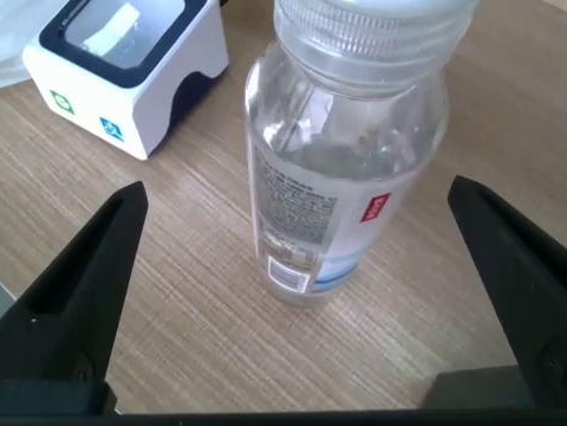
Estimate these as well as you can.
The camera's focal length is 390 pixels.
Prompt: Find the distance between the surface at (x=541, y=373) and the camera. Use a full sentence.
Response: The surface at (x=541, y=373) is at a depth of 3.2 in.

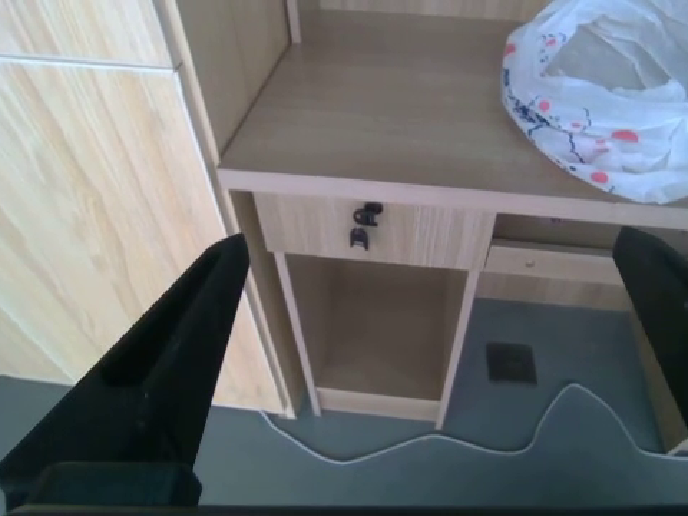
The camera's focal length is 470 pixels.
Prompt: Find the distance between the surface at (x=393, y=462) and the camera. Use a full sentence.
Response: The surface at (x=393, y=462) is at a depth of 36.7 in.

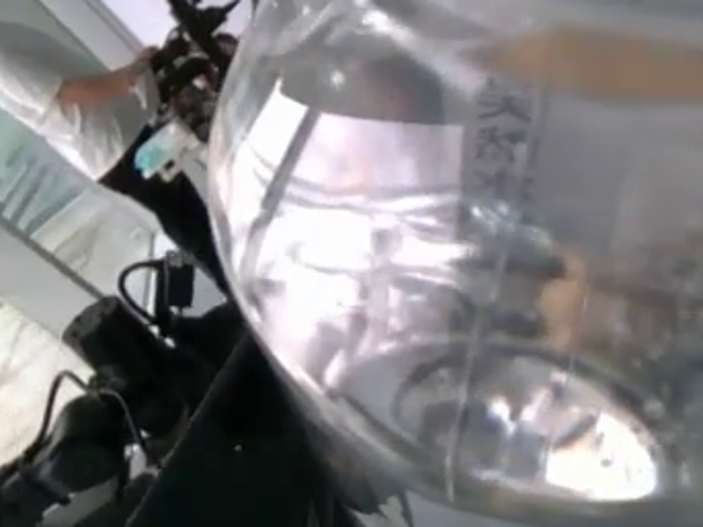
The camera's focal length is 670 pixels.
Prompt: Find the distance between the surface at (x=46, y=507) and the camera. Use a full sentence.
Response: The surface at (x=46, y=507) is at a depth of 25.6 in.

